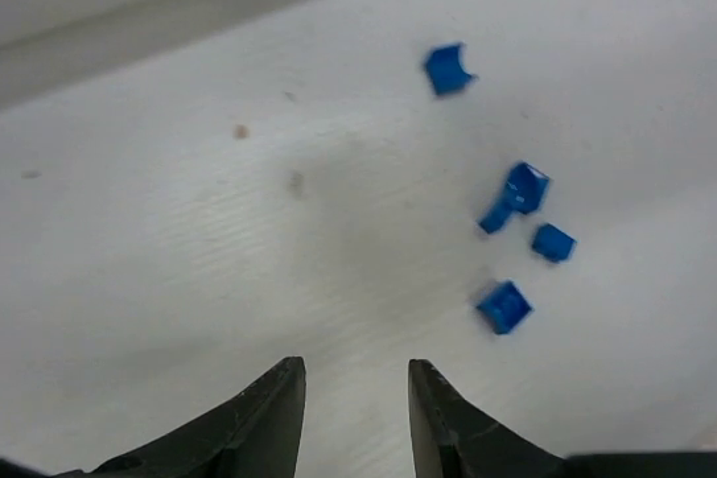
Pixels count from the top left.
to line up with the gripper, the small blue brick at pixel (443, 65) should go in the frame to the left.
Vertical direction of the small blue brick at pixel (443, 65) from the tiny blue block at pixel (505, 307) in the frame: up
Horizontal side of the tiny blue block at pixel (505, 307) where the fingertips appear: left
